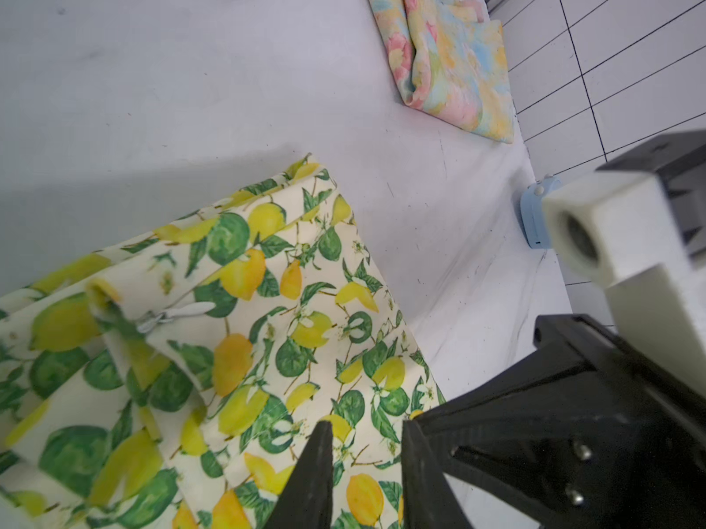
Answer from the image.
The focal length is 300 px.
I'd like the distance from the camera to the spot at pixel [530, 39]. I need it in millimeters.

It's about 550 mm away.

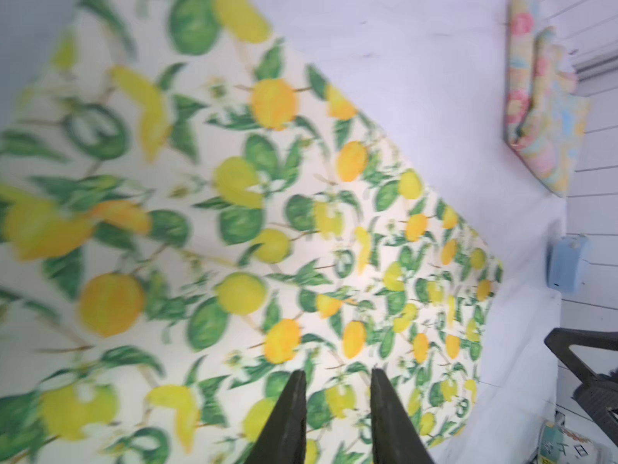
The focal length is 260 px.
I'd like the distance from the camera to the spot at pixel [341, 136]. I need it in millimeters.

It's about 178 mm away.

